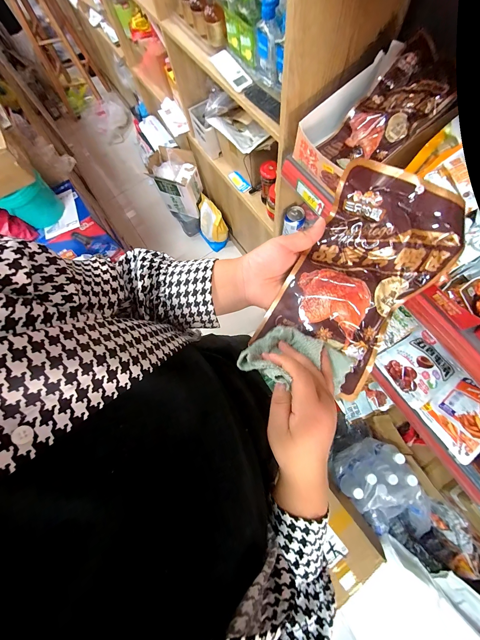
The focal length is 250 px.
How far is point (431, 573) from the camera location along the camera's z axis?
818 millimetres

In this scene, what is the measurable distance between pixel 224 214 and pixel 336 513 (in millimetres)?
1424

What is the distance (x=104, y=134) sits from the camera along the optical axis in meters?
1.956

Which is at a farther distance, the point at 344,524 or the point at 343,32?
the point at 344,524

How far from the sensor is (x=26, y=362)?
0.492 feet

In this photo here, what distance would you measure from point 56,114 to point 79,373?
2.682 metres

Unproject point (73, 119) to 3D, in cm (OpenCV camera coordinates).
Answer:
(-129.4, -155.7, 195.8)

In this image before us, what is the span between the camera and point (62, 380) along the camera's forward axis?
0.163 meters

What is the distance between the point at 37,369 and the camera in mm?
153

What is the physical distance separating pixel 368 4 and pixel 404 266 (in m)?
0.469

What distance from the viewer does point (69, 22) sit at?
1.735 m

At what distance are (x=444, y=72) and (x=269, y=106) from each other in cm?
32.6

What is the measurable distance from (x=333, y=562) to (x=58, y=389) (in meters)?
0.996

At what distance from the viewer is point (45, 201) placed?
2.998ft

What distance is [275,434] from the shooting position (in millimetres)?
264

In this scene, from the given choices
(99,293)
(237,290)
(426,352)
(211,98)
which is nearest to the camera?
(99,293)

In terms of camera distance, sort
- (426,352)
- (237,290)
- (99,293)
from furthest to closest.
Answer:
(426,352)
(237,290)
(99,293)

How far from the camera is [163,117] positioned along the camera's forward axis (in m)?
1.100

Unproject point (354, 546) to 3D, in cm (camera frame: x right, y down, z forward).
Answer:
(34.5, 68.3, 76.1)

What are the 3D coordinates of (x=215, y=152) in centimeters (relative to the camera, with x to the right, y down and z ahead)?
(-9.8, -67.5, 101.4)

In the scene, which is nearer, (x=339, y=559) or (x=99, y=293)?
(x=99, y=293)

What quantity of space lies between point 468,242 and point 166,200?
56.62 inches

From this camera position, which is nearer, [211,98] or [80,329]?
[80,329]
